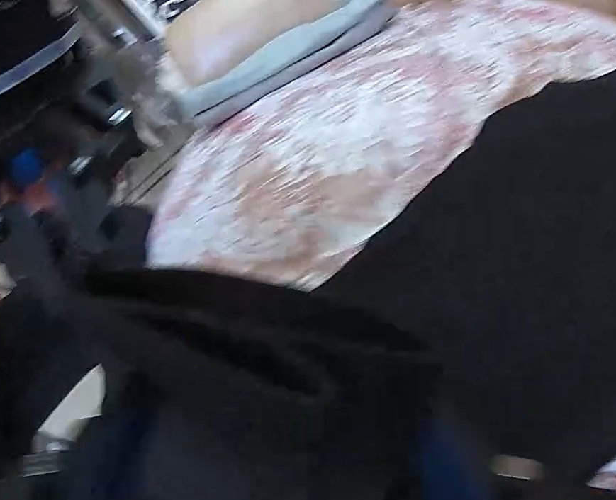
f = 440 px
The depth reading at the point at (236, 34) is 30 inches.
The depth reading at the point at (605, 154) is 7 inches.
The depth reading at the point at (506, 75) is 13 inches.
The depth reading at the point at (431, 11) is 23 inches.
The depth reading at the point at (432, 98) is 14 inches.
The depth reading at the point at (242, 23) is 30 inches.
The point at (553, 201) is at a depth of 7 inches.
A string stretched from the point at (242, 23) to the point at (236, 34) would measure 1 inch.
